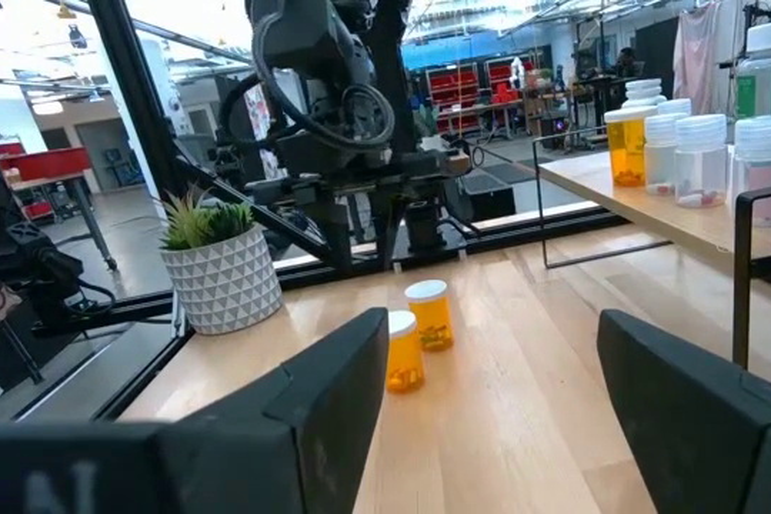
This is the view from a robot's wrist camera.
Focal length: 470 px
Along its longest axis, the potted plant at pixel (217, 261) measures 19.0 centimetres.
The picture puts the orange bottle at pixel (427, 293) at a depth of 48.6 centimetres.
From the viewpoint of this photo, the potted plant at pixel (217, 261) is 60.4 centimetres away.
